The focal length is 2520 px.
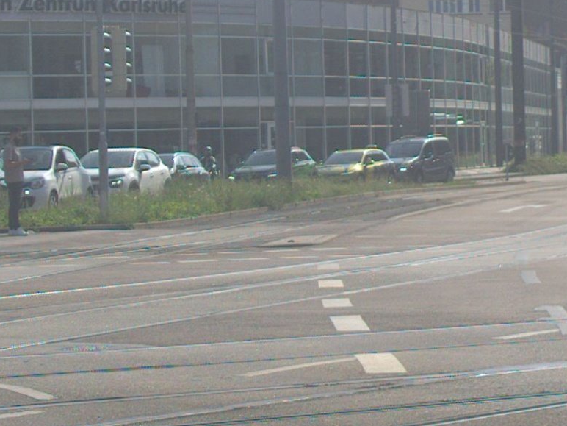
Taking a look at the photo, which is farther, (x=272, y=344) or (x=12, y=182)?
(x=12, y=182)

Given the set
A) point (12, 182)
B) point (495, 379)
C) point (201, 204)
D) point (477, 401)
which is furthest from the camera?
point (201, 204)

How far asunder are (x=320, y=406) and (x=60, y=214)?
30861mm

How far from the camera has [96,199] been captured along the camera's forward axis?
4666 cm

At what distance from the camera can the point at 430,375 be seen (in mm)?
15566

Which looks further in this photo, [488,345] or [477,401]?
[488,345]

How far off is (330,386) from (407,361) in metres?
1.53

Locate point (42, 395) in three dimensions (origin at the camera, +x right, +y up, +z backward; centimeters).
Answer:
(-141, -106, -1481)

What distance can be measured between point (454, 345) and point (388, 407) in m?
4.14

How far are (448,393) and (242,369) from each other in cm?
222

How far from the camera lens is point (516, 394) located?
14.3 m

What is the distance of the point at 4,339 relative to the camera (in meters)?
19.4

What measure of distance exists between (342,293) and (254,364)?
7.82m

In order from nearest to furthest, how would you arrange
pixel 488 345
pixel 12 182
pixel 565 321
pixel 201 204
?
pixel 488 345
pixel 565 321
pixel 12 182
pixel 201 204

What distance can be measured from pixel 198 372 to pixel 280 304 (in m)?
6.88

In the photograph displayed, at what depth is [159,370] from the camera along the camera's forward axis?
16553 mm

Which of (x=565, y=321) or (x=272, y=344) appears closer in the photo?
(x=272, y=344)

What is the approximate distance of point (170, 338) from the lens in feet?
63.5

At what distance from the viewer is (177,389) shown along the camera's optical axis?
15.1 m

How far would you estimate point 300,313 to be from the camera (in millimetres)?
21726

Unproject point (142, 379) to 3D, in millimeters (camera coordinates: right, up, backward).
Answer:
(-889, -1042, -15945)

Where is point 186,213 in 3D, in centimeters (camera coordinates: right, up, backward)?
(-176, -2, -4584)

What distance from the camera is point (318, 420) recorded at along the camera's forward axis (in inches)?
525
